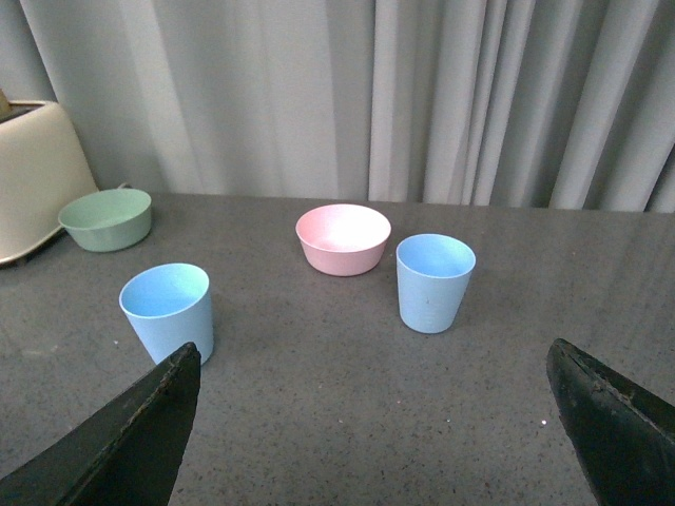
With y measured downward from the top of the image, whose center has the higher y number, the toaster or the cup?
The cup.
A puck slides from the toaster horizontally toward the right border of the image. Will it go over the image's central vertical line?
Yes.
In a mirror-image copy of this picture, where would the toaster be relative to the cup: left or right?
Right.
